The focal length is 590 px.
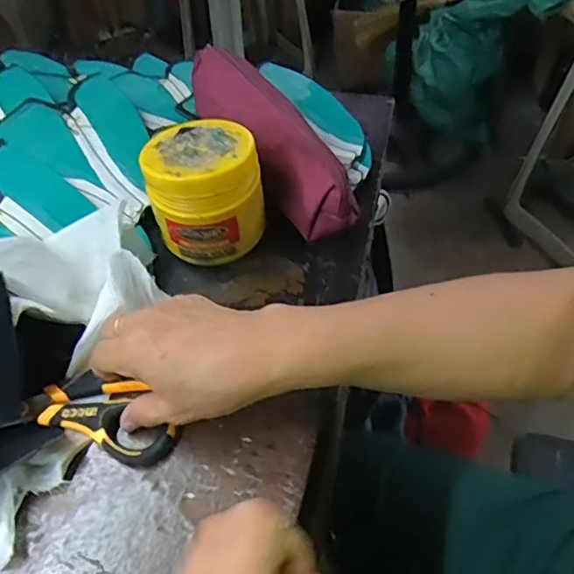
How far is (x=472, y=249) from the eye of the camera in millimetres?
1584

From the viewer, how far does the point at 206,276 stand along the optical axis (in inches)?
20.45

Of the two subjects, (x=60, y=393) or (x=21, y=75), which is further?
(x=21, y=75)

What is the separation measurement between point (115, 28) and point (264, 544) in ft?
8.07

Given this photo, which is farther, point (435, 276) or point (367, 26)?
point (367, 26)

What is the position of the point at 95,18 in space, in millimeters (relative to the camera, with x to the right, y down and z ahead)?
(-738, -1035, 2281)

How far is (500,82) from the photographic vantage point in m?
1.58

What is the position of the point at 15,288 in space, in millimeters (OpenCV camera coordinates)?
(-184, 1, 401)

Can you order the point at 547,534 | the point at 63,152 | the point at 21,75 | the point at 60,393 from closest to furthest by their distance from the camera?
the point at 60,393 → the point at 547,534 → the point at 63,152 → the point at 21,75

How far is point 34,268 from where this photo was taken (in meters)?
0.41

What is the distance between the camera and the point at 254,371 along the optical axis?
1.117 ft

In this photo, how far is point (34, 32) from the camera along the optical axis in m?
2.19

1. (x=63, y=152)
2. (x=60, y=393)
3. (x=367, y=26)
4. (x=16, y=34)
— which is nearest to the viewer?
(x=60, y=393)

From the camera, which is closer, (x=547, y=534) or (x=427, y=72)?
(x=547, y=534)

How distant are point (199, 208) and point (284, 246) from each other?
99mm

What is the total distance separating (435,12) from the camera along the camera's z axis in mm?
1557

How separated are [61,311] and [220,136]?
185 millimetres

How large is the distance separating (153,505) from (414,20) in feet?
5.00

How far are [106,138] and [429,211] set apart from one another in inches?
46.71

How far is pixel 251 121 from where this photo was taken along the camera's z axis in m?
0.53

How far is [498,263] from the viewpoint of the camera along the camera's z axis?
150.9 centimetres

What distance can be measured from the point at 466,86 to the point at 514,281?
1.32 metres

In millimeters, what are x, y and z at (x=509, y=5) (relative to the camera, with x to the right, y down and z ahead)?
(494, -625, 1313)
